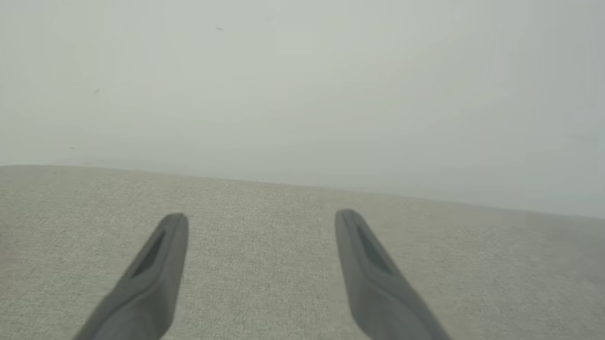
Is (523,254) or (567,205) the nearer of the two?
(523,254)

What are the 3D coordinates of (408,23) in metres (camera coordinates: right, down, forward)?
(0.161, -0.224, 0.597)

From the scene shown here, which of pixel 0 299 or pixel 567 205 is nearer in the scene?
pixel 0 299

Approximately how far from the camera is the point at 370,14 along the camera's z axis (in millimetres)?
590

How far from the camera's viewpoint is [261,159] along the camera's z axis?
0.68 metres

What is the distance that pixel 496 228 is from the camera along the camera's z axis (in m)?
0.44

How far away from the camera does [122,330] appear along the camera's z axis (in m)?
0.07

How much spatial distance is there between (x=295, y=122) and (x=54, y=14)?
420 millimetres

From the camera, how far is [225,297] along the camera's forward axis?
0.904 feet

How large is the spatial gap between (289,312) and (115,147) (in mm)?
536

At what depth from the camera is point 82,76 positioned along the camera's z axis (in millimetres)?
613

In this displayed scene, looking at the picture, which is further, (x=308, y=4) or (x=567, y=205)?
(x=567, y=205)

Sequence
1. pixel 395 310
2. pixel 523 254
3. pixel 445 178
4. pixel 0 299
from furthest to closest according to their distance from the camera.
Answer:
pixel 445 178
pixel 523 254
pixel 0 299
pixel 395 310

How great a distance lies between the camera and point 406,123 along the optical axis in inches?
25.92

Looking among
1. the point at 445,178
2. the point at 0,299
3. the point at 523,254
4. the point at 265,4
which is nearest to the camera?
the point at 0,299

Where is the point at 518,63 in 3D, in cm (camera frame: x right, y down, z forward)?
(34.4, -17.1, 62.4)

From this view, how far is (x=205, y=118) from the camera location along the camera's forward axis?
647 millimetres

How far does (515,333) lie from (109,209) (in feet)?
1.25

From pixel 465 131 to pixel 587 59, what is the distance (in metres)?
0.21

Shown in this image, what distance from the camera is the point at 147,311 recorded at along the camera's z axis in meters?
0.07

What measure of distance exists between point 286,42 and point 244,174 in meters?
0.24

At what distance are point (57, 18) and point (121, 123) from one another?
0.19m

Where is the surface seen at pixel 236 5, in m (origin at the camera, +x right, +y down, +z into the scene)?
(-0.102, -0.250, 0.579)
